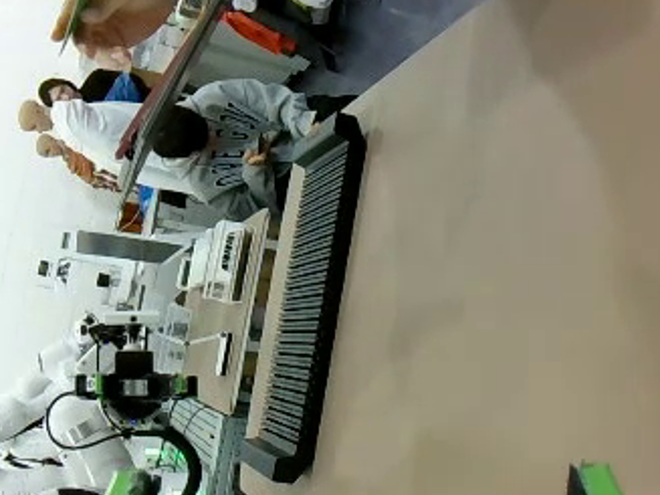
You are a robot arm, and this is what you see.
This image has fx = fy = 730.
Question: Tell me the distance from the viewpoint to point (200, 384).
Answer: Somewhere near 233.4 centimetres.

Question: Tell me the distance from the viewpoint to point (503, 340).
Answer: Somewhere near 55.4 centimetres.

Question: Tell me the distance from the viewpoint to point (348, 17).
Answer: Somewhere near 432.2 centimetres.

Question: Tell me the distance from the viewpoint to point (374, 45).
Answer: Somewhere near 379.9 centimetres.

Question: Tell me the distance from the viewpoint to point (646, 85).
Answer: Somewhere near 45.4 centimetres.

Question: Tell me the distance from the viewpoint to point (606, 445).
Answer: Somewhere near 41.6 centimetres.

